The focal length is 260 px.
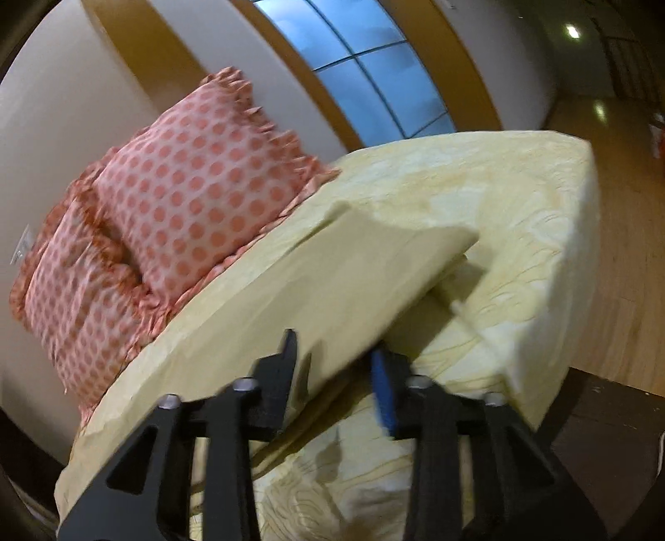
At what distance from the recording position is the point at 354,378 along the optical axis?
11.2cm

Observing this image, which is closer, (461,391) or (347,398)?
(461,391)

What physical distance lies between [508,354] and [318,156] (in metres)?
0.690

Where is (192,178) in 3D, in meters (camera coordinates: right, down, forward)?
(-0.249, -0.168, 0.388)

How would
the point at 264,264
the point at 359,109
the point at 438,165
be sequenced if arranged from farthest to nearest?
the point at 359,109 > the point at 264,264 > the point at 438,165

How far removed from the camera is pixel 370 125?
3.487 ft

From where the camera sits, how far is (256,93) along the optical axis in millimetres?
536

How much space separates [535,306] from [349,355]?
0.276 ft

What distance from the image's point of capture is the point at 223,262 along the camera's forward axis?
0.433m

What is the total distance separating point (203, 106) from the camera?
39.1 cm

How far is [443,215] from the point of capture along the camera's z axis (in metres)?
0.166

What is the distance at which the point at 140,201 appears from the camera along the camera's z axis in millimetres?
373

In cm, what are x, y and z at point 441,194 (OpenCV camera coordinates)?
(9.0, -6.3, 18.8)

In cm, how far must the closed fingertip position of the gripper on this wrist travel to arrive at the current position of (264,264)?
20.0

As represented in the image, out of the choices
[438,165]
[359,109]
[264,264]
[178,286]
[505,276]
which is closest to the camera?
[505,276]

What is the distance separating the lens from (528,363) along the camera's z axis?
7.0 cm

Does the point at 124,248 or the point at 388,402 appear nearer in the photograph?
the point at 388,402

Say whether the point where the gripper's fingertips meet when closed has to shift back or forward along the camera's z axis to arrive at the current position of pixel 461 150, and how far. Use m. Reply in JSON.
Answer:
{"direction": "forward", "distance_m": 0.098}

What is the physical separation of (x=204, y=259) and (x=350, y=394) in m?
0.405

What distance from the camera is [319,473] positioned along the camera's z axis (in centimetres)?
8.2

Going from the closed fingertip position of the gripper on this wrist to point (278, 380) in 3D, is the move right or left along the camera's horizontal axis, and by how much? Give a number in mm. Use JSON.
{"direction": "left", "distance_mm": 19}

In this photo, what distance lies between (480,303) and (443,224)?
74mm

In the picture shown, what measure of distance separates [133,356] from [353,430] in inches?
21.20

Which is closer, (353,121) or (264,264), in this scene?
(264,264)

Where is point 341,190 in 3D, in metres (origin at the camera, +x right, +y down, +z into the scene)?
(0.014, -0.114, 0.345)

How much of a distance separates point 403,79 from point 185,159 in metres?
1.263

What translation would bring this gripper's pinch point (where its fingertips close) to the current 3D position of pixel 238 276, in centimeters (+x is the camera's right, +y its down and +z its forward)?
(-12.9, -3.1, 20.8)
